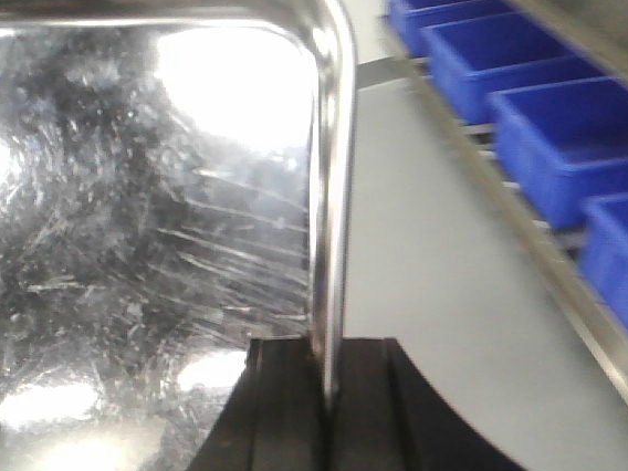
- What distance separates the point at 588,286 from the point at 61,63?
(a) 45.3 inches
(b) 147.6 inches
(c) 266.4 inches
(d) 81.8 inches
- (a) 45.3 inches
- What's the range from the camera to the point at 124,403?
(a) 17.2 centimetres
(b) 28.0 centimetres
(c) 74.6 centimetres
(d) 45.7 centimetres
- (a) 17.2 centimetres
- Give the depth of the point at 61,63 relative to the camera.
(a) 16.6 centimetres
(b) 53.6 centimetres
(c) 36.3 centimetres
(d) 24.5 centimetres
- (a) 16.6 centimetres
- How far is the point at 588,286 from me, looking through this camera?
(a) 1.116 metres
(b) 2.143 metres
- (a) 1.116 metres
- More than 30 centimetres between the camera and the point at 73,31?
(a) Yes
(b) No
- (b) No
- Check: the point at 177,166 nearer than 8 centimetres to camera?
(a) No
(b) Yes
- (a) No
